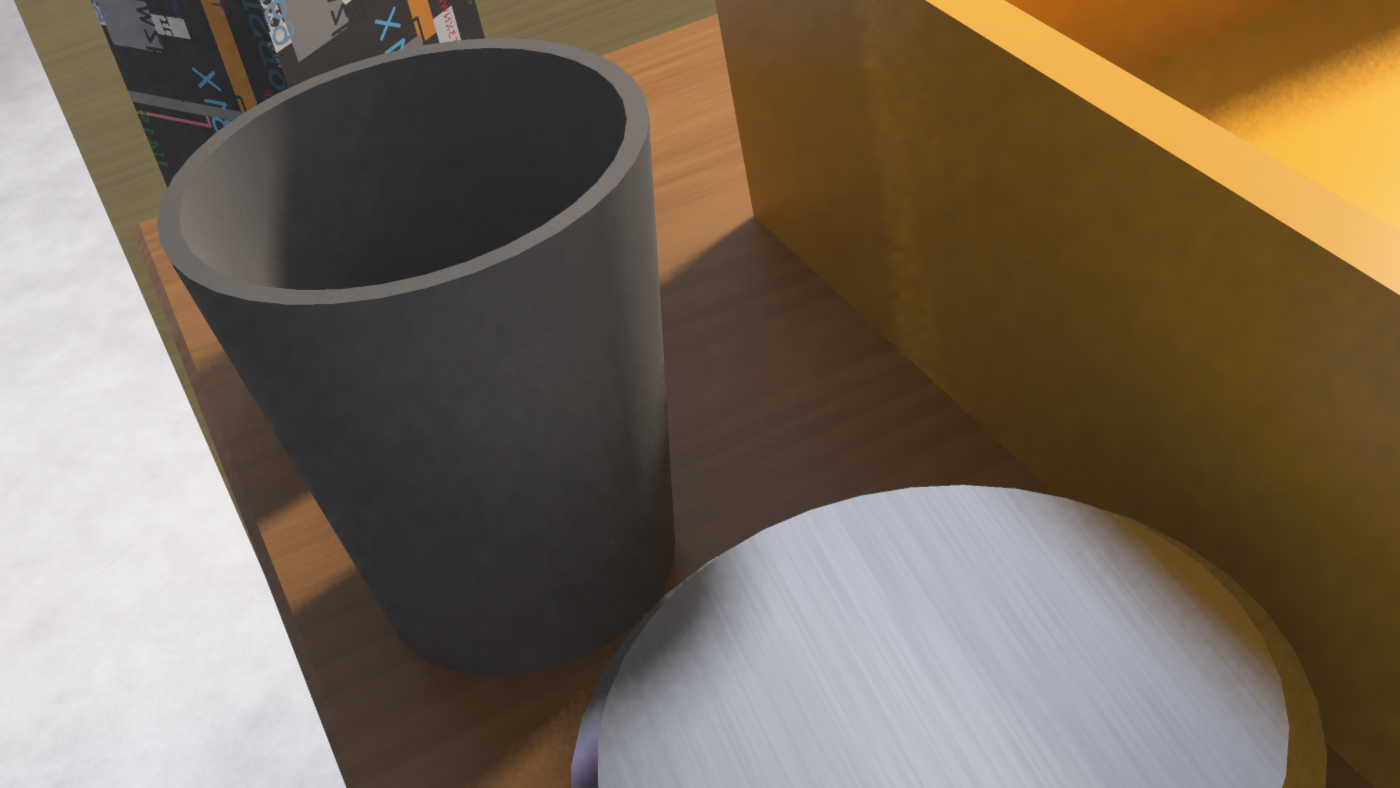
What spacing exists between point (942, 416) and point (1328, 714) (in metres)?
0.09

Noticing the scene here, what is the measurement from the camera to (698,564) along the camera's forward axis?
281 millimetres

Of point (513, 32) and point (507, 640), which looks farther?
point (513, 32)

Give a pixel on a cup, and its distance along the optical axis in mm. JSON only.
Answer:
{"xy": [466, 372], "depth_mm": 225}

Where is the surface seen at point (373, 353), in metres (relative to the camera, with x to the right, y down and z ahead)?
(-0.040, -0.005, 0.221)

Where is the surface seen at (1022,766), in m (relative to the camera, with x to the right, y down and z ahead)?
(0.035, 0.040, 0.195)

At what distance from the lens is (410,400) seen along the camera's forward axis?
227mm

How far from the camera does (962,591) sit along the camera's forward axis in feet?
0.71

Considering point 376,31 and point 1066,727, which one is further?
point 376,31

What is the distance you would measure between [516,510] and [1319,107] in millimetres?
192

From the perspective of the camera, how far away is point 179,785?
1165 millimetres

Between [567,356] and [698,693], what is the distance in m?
0.05

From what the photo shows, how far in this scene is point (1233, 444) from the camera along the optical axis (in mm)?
225

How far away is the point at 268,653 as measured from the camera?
1.25 meters

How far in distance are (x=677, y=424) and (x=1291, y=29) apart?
0.16 meters

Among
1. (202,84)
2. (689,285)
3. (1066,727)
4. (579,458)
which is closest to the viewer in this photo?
(1066,727)

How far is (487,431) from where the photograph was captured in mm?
233

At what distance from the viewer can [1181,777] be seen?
190 mm
